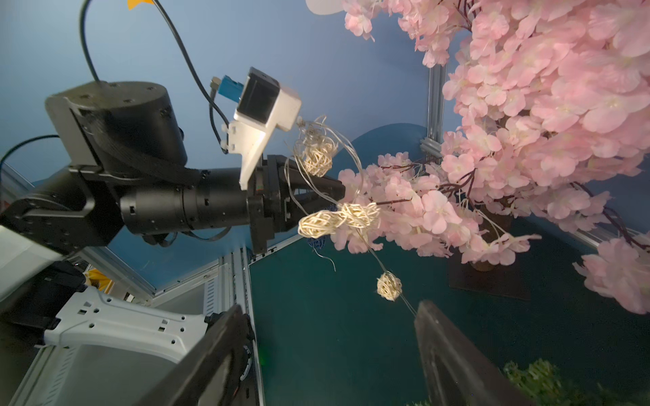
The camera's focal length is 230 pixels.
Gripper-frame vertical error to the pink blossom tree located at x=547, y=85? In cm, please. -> Up 7.3 centimetres.
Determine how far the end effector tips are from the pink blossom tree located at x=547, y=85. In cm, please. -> 31.1 centimetres.
